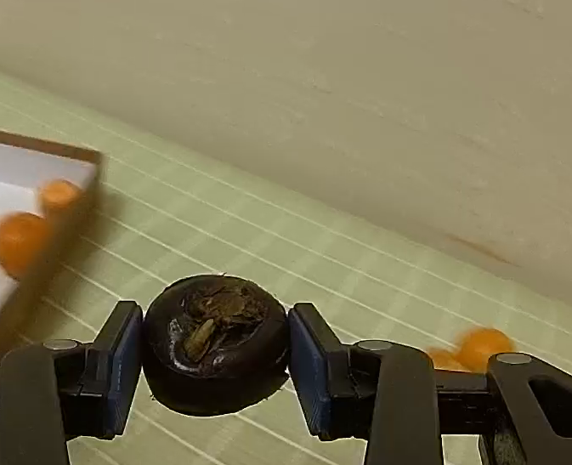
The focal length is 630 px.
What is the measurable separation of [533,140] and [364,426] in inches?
16.78

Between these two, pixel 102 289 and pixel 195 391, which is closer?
pixel 195 391

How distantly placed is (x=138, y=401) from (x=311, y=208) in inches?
10.03

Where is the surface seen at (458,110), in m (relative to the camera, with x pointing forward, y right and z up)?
(0.492, 0.140, 0.095)

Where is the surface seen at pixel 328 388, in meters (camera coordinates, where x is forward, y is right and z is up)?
(0.104, 0.007, -0.026)

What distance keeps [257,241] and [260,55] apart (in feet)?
0.582

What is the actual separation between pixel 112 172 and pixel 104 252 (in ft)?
0.373

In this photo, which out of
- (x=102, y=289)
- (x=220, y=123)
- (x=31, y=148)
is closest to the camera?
(x=102, y=289)

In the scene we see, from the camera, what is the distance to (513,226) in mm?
508

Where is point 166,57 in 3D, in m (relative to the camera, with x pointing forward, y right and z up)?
(0.592, -0.115, 0.169)

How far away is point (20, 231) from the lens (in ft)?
1.219

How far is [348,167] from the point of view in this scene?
21.84 inches

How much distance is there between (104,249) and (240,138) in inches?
8.09

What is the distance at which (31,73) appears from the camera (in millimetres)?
678

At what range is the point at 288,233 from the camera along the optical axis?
49.7cm

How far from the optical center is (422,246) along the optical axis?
0.517m

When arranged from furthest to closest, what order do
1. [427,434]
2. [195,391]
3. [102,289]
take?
[102,289] > [195,391] > [427,434]

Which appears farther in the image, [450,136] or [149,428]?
[450,136]

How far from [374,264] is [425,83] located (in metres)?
0.150

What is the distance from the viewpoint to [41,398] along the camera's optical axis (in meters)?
0.080

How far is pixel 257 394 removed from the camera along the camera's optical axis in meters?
0.135

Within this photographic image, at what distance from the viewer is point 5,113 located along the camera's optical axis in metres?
0.568

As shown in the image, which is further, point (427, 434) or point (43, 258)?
point (43, 258)
